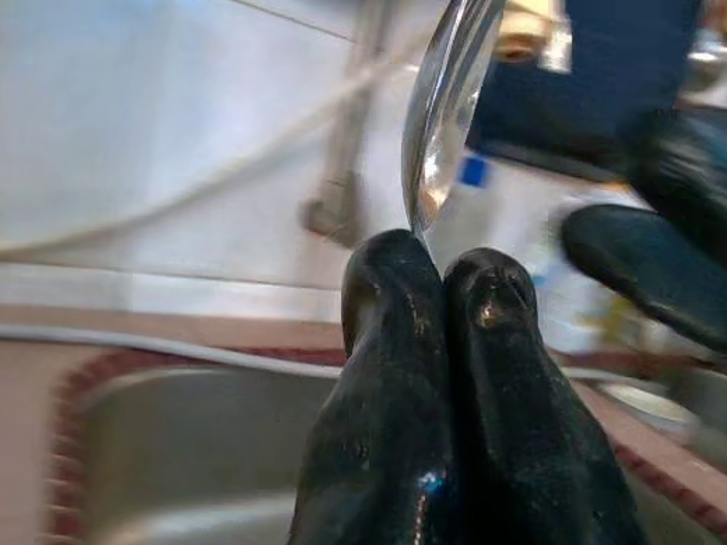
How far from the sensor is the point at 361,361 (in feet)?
0.229

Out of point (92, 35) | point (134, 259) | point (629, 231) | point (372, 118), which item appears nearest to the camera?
point (629, 231)

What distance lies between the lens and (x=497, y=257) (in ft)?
0.311

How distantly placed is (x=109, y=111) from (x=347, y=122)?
0.195 m

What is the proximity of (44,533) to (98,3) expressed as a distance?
1.168ft

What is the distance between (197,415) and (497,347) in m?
0.419

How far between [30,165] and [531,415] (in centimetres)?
46.0

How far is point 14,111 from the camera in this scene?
412 millimetres

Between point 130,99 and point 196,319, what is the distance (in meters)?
0.193

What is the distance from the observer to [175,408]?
1.432ft

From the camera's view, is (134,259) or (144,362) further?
(134,259)

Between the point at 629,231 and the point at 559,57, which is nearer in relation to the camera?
the point at 629,231

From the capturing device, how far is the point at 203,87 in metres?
0.467

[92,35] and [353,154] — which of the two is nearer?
[92,35]

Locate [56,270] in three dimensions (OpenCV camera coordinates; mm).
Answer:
(-241, -2, 456)

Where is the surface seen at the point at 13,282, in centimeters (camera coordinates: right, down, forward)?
(-26.7, 0.8, 44.5)

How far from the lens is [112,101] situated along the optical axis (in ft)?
1.444

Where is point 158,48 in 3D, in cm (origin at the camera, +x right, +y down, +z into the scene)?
(-16.0, -17.5, 44.5)

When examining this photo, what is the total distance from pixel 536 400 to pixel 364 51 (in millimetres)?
497

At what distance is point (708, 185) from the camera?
3.49 inches

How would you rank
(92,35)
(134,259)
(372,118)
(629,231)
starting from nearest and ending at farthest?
1. (629,231)
2. (92,35)
3. (134,259)
4. (372,118)

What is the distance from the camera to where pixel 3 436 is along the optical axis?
1.011 ft

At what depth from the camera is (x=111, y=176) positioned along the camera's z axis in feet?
1.490
